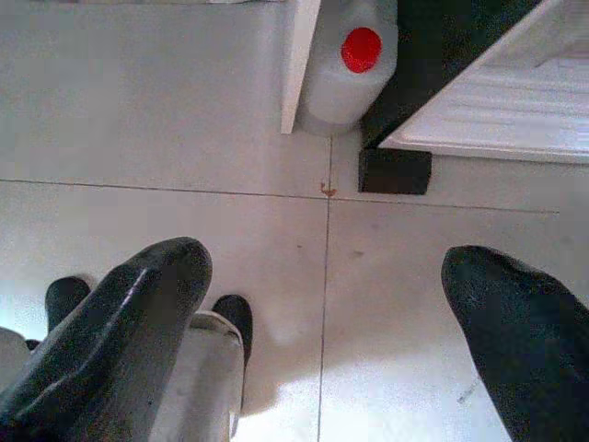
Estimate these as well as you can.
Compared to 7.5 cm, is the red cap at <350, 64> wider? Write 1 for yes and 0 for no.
0

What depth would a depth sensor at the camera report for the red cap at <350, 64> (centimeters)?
Approximately 41.3 cm

